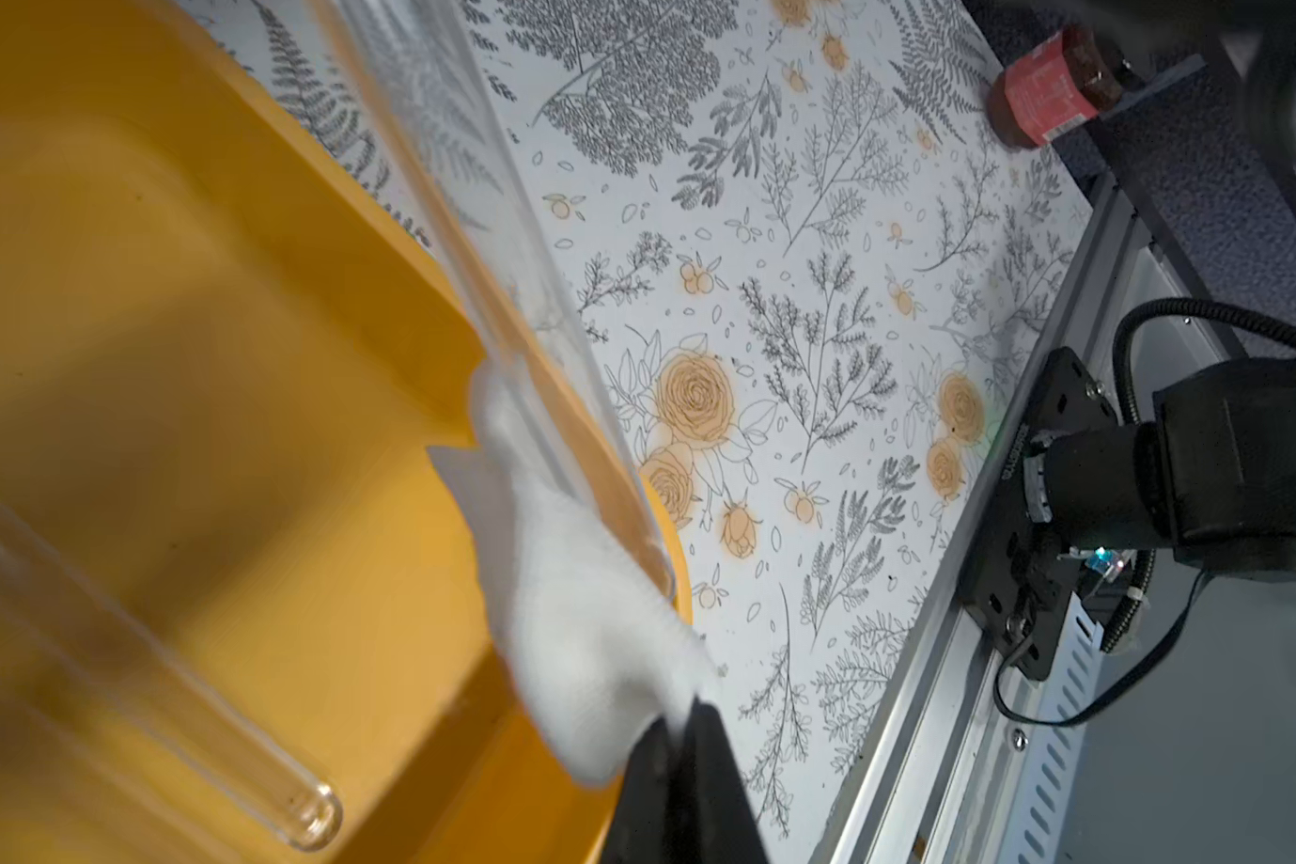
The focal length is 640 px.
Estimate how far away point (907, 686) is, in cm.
30.0
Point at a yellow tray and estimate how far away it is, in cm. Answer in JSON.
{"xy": [63, 233], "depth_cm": 17.4}
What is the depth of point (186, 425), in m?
0.179
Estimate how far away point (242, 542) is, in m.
0.180
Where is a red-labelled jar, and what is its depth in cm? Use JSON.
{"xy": [1071, 77], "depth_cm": 40.6}
